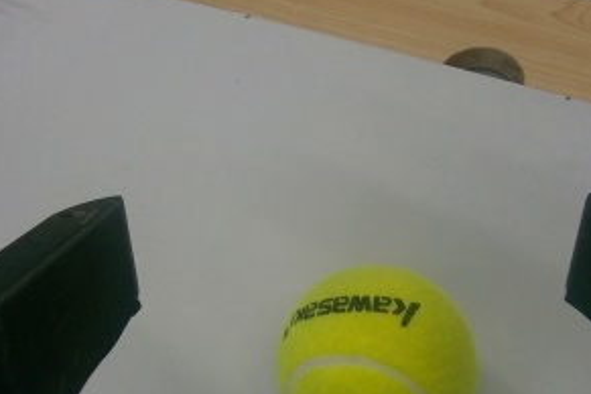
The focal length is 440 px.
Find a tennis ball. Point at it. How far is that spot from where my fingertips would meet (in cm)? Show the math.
Where the fingertips would meet: pixel (355, 244), depth ≈ 11.2 cm
Tennis ball: pixel (378, 362), depth ≈ 12.4 cm
Ahead = object depth - fingertip depth = 12.4 - 11.2 = 1.2 cm
Right of the fingertips ≈ 0.8 cm
Down from the fingertips ≈ 3.4 cm
Straight-line distance = sqrt(ahead^2 + right^2 + down^2) = sqrt(1.2^2 + 0.8^2 + 3.4^2) = 3.7 cm
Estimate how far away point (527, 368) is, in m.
0.173
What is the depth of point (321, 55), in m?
0.267
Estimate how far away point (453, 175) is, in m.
0.216
